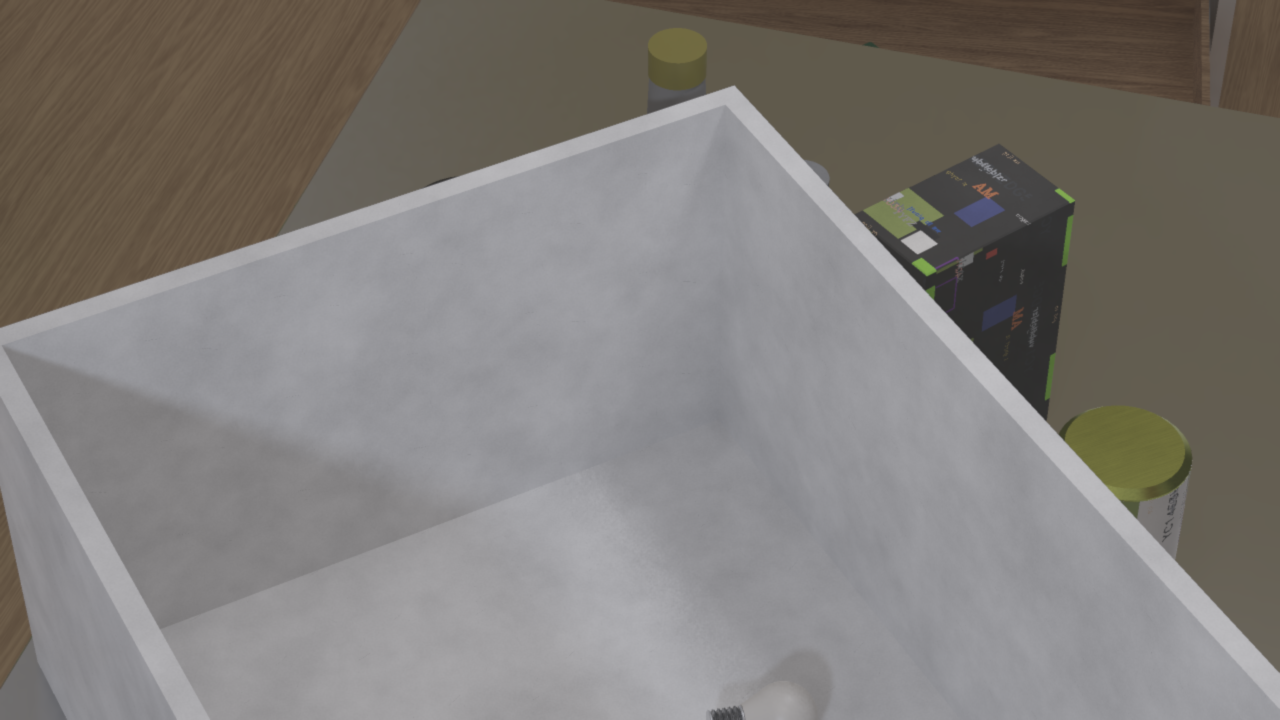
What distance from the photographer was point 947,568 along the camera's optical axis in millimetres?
1388

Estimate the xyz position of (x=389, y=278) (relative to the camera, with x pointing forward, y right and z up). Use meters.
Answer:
(1.405, -0.122, 0.040)

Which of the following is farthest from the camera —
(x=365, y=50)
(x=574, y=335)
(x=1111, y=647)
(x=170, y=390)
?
(x=365, y=50)

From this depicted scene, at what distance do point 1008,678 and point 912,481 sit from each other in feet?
0.343

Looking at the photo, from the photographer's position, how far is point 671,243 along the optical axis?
148.6 centimetres

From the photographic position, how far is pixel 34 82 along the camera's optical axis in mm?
3228

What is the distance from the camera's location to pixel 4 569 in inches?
105.43

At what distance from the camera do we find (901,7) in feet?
10.218

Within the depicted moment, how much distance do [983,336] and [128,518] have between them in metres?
0.447

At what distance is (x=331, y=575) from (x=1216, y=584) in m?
0.459

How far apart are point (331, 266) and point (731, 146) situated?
216 millimetres

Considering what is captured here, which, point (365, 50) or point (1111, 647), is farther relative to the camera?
point (365, 50)

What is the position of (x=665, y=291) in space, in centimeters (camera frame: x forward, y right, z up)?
(150.6, 1.3, 3.6)

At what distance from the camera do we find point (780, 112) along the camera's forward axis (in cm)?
179.8

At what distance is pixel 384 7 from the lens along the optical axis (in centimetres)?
333.2

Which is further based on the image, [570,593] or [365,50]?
[365,50]

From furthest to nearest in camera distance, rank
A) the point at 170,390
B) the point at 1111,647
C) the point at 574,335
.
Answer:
the point at 574,335
the point at 170,390
the point at 1111,647

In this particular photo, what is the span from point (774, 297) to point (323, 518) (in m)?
0.257

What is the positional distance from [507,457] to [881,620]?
215 mm

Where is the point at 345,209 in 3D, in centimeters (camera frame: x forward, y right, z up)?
(172.9, -17.6, 9.0)

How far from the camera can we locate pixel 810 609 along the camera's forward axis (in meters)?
1.486

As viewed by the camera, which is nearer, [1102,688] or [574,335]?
[1102,688]

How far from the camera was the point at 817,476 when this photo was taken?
1.493m
